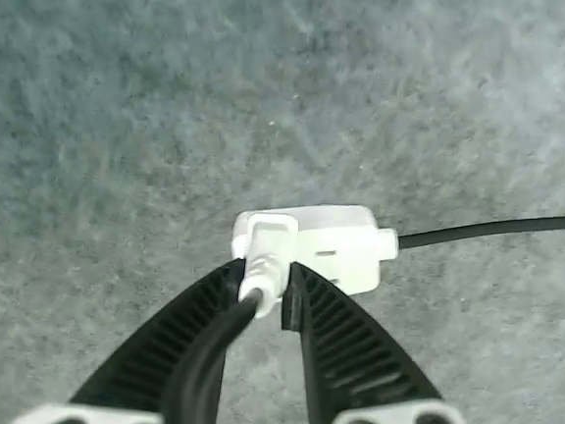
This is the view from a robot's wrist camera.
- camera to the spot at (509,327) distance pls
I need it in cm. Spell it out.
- Eighteen centimetres
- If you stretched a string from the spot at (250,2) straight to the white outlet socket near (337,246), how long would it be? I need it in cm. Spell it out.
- Eight centimetres
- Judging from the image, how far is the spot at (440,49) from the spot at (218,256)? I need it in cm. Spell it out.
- Eleven centimetres
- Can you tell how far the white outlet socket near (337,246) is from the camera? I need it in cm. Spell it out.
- Fifteen centimetres
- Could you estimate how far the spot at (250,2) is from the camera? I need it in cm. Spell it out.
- Thirteen centimetres
